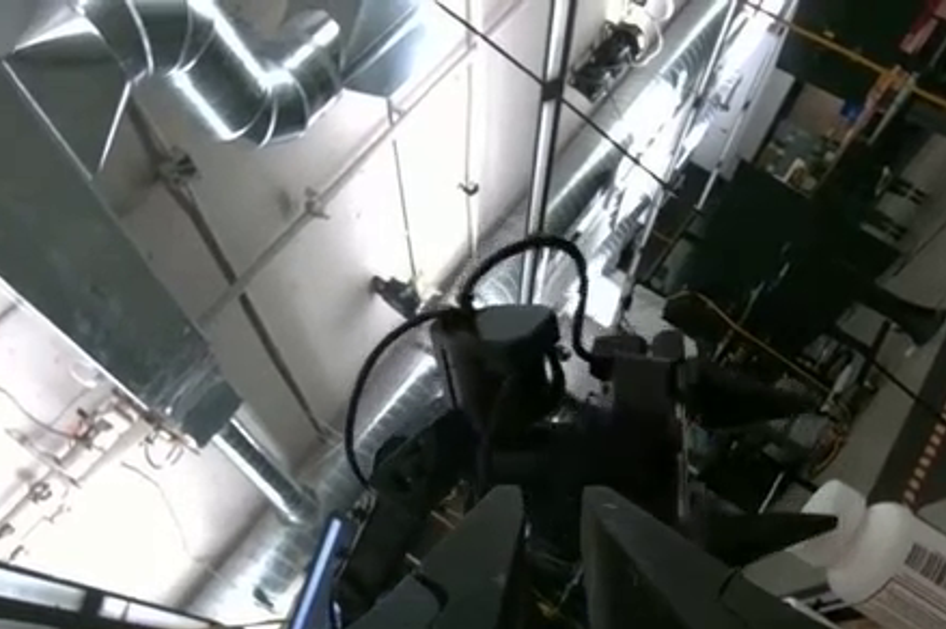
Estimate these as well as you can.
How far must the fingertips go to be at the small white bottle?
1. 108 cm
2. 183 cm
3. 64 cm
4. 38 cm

4

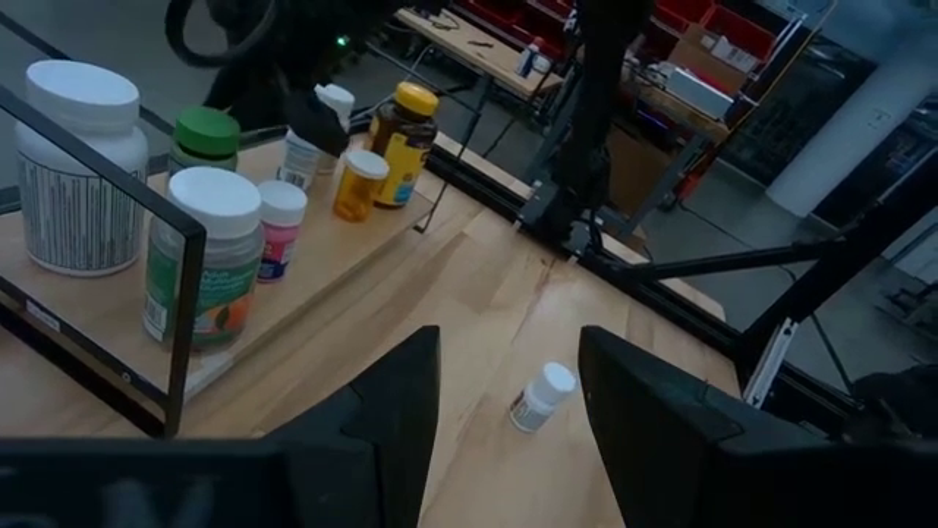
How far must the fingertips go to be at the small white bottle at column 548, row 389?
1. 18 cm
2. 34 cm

2

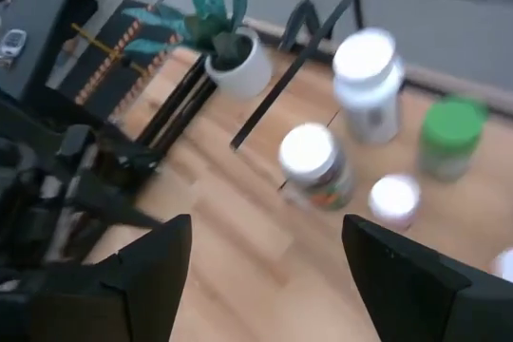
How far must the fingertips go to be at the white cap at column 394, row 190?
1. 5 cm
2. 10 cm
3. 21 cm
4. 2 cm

3

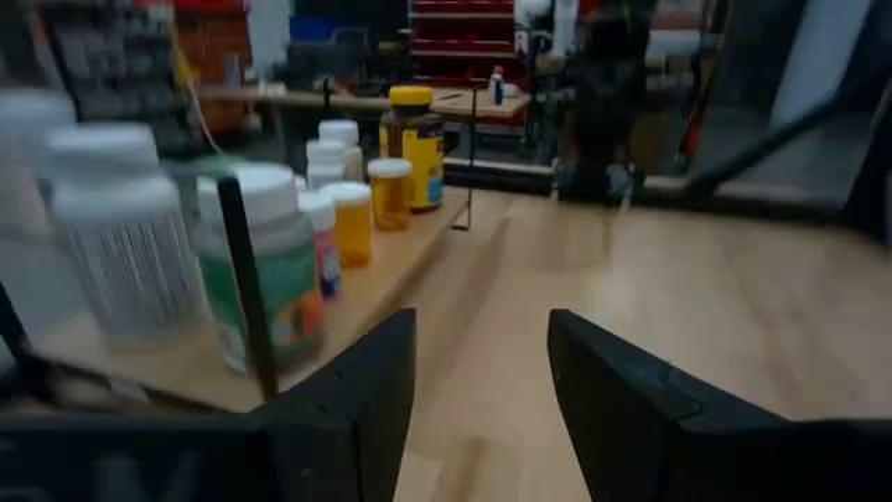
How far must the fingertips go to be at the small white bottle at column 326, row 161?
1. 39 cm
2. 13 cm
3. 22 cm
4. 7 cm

1

